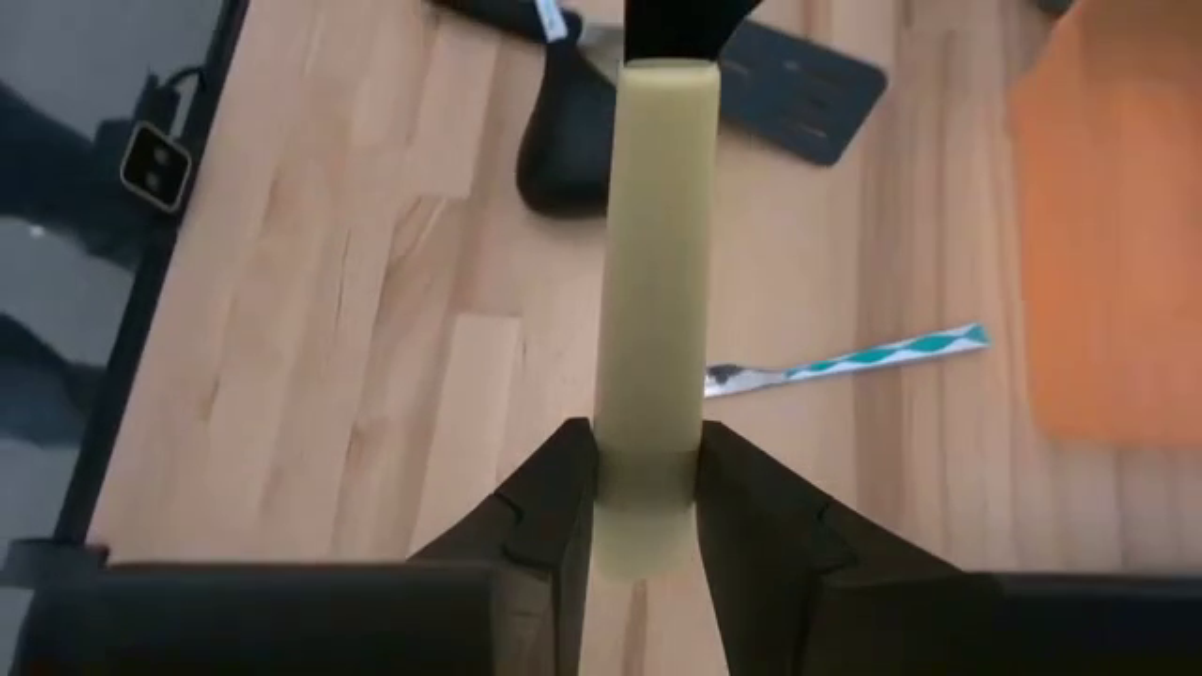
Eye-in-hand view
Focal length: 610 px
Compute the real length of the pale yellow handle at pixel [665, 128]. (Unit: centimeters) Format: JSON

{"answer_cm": 8.1}

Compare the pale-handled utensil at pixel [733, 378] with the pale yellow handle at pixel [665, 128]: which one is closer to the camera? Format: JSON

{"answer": "pale yellow handle"}

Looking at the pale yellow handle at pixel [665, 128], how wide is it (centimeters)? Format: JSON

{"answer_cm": 1.5}

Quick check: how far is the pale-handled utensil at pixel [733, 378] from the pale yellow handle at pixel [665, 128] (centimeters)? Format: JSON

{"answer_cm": 29.1}

